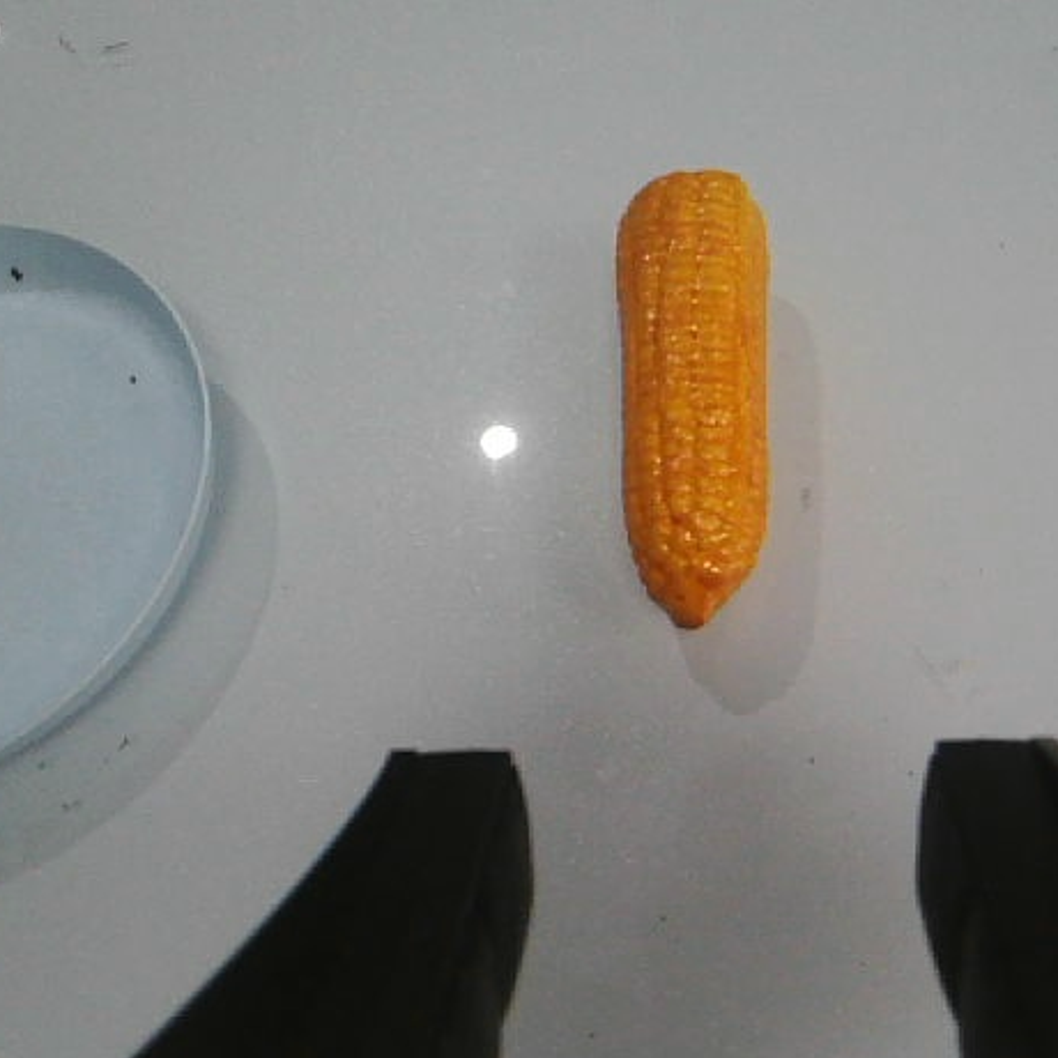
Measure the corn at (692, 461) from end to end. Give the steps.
Actual size ~ 12.9 cm
Edges: (692, 173), (692, 626)
Size in the image = 626 - 173 = 453 px
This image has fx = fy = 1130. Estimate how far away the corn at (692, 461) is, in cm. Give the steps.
Depth = focal length * actual size / size in the image = 1130 * 12.9 / 453 = 32.2 cm
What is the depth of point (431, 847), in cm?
9.5
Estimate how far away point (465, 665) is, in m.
0.314
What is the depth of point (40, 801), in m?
0.310
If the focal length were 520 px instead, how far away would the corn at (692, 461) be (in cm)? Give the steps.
Depth = focal length * actual size / size in the image = 520 * 12.9 / 453 = 14.8 cm
